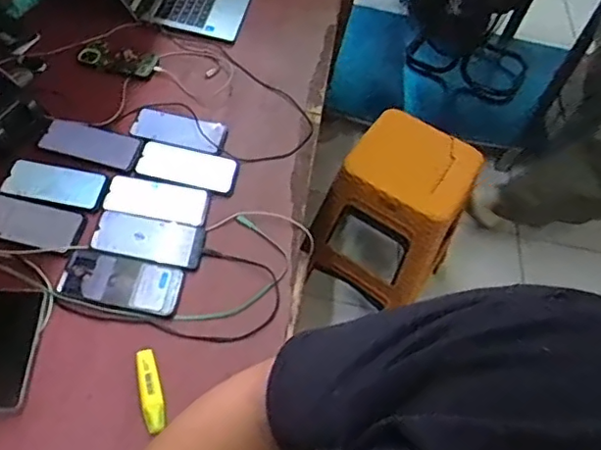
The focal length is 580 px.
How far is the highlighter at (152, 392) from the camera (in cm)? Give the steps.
Edges: (141, 349), (158, 433)
Actual size parallel to the image plane: about 10.9 cm
Size in the image = sqrt((158 - 141)^2 + (433 - 349)^2) = 86 px
Distance = focal length * actual size / size in the image = 580 * 10.9 / 86 = 73.5 cm
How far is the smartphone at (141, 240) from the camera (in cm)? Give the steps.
Edges: (95, 229), (202, 251)
Actual size parallel to the image plane: about 16.6 cm
Size in the image = sqrt((202 - 95)^2 + (251 - 229)^2) = 109 px
Distance = focal length * actual size / size in the image = 580 * 16.6 / 109 = 88.3 cm
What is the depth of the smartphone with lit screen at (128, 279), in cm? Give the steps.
Edges: (63, 271), (179, 295)
Actual size parallel to the image plane: about 17.1 cm
Size in the image = sqrt((179 - 63)^2 + (295 - 271)^2) = 118 px
Distance = focal length * actual size / size in the image = 580 * 17.1 / 118 = 84.1 cm
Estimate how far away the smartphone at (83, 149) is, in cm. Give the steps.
Edges: (43, 134), (136, 159)
Actual size parallel to the image plane: about 16.5 cm
Size in the image = sqrt((136 - 43)^2 + (159 - 134)^2) = 96 px
Distance = focal length * actual size / size in the image = 580 * 16.5 / 96 = 99.7 cm
